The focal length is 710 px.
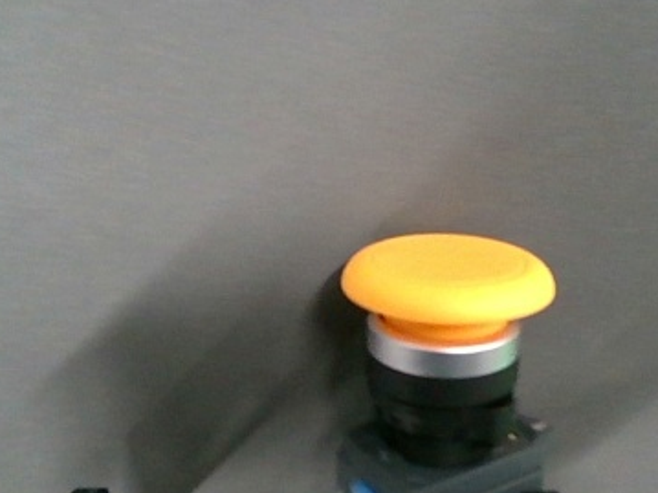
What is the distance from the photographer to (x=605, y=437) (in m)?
0.168

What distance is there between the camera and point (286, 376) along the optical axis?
149mm

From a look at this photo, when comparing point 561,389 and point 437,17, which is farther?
point 561,389

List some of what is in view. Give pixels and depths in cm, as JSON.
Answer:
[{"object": "orange-yellow-capped button", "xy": [446, 426], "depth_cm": 12.7}]

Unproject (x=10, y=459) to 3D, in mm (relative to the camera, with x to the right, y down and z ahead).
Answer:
(-65, 43, 145)

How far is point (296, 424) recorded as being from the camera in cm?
15.3

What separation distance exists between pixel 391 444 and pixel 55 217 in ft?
0.253

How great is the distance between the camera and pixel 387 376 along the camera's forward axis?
13.0 cm

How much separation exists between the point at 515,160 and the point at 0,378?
111 millimetres

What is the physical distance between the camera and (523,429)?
142mm

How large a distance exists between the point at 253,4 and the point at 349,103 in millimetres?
25

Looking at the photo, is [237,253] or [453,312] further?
[237,253]

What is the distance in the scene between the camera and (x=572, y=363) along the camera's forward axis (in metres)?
0.160

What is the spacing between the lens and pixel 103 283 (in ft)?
0.451

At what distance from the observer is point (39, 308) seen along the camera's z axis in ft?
0.450

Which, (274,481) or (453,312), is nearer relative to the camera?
(453,312)

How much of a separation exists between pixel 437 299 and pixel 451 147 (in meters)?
0.036

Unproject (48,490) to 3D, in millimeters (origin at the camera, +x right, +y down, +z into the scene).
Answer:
(-59, 51, 148)
